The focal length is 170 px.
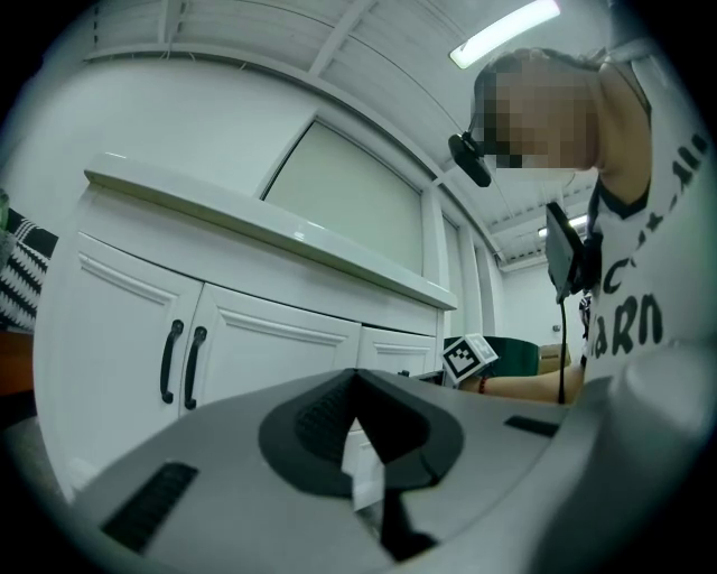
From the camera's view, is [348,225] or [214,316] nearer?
[214,316]

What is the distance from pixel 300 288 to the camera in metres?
0.278

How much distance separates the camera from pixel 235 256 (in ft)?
0.747

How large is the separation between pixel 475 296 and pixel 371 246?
164.0 cm

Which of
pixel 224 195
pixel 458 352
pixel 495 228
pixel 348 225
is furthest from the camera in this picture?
pixel 495 228

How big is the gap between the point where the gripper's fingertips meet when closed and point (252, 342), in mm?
202

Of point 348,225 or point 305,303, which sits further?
point 348,225

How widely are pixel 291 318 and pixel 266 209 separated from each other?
0.178 m

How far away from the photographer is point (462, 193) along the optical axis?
6.822 ft

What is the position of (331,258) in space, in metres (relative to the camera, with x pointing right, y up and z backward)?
(-0.045, 0.051, -0.292)

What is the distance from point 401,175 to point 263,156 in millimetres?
1578

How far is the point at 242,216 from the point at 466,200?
2787 mm

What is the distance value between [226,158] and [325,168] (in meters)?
0.762

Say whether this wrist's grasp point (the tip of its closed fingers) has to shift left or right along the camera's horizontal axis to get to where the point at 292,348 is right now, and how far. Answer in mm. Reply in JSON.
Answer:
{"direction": "left", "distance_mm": 111}

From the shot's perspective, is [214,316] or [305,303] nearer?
[214,316]

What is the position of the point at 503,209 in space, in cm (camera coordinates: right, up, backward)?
(238.5, 127.9, -209.6)

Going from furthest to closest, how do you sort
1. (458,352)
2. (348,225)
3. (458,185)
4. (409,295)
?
(458,185), (348,225), (409,295), (458,352)

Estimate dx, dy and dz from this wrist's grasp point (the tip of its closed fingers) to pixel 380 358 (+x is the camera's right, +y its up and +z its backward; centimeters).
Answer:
(4.3, -10.1, -24.2)

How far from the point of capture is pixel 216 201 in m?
0.188

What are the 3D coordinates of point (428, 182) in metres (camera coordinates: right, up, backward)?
(0.888, 1.308, -1.809)

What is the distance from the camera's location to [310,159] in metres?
1.119

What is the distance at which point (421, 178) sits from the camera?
1779mm

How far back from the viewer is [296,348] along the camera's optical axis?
0.257 m

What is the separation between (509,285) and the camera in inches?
118.18

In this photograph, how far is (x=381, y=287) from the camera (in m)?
0.384

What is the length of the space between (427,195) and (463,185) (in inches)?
27.56

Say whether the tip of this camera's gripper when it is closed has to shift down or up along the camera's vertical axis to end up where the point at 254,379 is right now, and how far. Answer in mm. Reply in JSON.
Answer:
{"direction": "down", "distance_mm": 86}
